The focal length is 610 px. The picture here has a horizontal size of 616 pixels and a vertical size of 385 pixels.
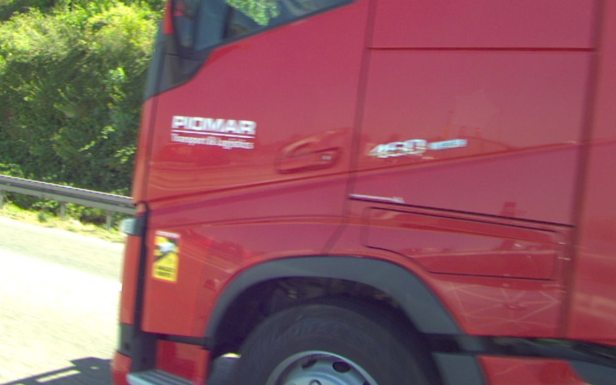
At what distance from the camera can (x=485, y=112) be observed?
239 centimetres

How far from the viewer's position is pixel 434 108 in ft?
8.08

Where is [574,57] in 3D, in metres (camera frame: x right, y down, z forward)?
(0.93, -0.46, 2.28)

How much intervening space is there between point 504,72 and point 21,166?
16.6 meters

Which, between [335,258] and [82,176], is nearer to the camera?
[335,258]

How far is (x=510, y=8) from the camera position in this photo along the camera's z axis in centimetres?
233

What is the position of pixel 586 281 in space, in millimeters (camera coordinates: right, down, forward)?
(934, 288, 2231)

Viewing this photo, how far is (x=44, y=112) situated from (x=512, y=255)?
16.9 m

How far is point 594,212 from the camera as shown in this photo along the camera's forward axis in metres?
2.24

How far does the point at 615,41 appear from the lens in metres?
2.23

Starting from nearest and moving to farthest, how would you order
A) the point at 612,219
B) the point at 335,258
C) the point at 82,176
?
the point at 612,219 < the point at 335,258 < the point at 82,176

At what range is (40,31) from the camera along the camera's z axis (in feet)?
59.9

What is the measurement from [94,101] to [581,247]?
15.6 m

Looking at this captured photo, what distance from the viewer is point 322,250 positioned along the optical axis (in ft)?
8.71

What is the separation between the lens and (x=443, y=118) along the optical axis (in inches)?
96.3

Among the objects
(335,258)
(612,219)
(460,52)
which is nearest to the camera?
(612,219)

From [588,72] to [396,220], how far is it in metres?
0.84

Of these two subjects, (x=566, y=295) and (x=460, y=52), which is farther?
(x=460, y=52)

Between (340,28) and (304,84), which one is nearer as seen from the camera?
(340,28)

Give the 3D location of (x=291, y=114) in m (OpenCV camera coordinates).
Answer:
(-0.08, -0.34, 2.75)

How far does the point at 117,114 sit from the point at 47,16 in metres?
9.91

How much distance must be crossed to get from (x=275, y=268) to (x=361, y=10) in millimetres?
1118

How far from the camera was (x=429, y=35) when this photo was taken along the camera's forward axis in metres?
2.48
